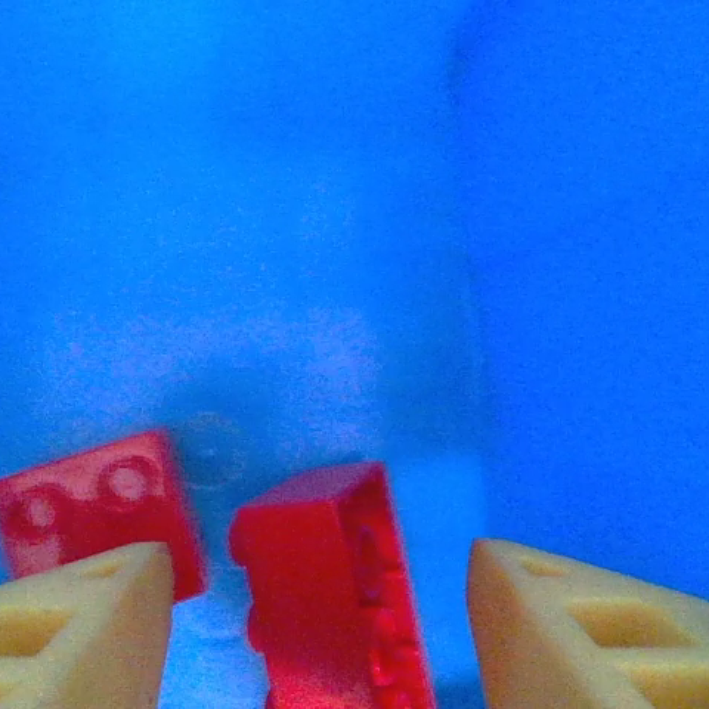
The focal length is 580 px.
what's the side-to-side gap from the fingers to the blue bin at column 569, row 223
41 millimeters to the right
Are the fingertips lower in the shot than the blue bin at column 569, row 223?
yes
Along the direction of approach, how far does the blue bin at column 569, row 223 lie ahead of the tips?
27 millimeters
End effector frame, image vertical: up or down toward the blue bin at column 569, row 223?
up
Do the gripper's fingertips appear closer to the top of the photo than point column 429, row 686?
yes
